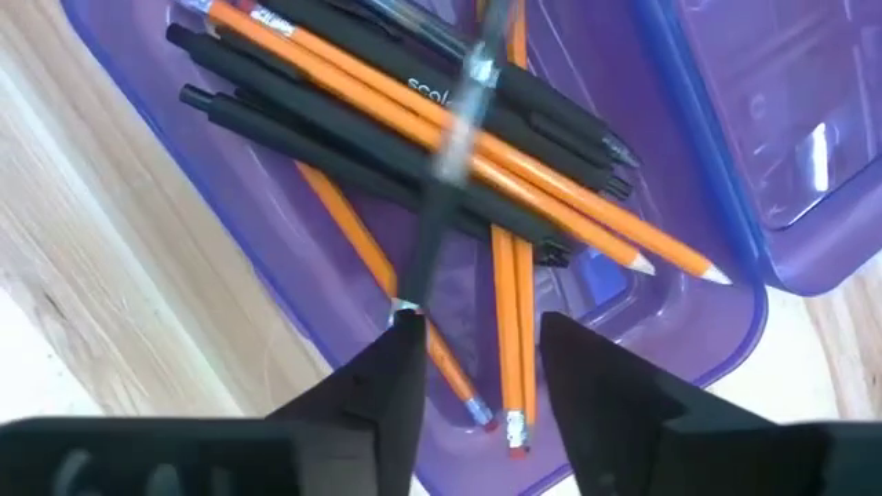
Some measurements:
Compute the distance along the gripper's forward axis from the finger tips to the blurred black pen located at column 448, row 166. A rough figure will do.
0.04 m
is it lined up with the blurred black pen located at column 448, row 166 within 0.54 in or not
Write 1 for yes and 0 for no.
0
